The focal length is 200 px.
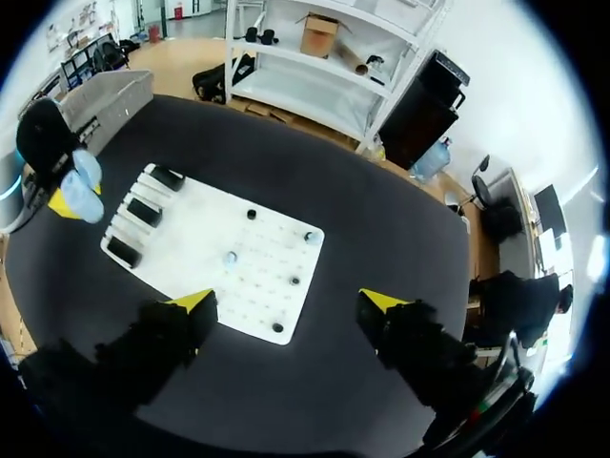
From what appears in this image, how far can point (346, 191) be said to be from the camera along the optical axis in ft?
1.044

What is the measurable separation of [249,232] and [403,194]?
29.6 centimetres

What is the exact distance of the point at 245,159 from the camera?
302 millimetres

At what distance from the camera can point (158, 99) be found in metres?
0.328

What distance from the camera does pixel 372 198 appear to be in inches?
12.81

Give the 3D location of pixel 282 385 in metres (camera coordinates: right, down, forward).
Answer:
(-0.013, 0.202, 0.189)

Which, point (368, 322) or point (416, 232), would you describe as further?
point (416, 232)

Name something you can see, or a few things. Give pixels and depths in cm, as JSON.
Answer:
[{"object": "board", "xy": [196, 243], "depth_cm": 23.1}]

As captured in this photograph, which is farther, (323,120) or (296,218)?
(323,120)

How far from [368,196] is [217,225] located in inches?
9.56

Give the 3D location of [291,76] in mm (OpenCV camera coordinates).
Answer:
(-19, -1306, 1465)

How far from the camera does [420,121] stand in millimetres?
1064

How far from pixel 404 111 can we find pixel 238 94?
48.76 inches

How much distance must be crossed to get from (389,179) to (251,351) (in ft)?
1.207

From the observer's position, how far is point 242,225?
0.254m

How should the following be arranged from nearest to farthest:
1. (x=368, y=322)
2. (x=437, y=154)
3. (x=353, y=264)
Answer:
(x=368, y=322) < (x=353, y=264) < (x=437, y=154)

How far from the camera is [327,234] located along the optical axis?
28.1 centimetres

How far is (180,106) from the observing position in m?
0.327
